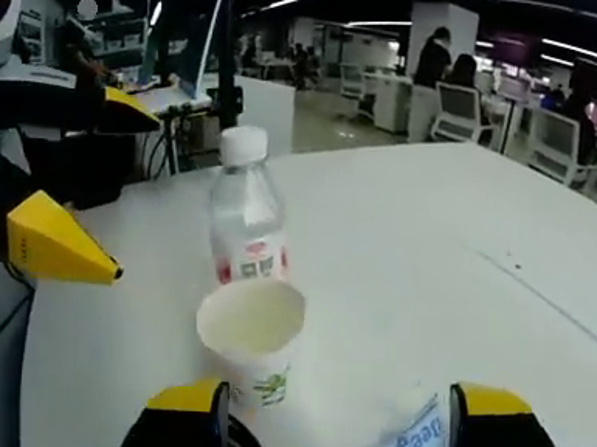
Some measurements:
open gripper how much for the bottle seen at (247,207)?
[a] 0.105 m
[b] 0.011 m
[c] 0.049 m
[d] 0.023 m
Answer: c
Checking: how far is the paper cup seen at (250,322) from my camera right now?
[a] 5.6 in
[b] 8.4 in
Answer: b
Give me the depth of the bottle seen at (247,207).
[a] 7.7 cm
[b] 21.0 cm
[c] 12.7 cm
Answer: b
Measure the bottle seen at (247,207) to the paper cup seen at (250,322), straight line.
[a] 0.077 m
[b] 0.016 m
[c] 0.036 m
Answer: a
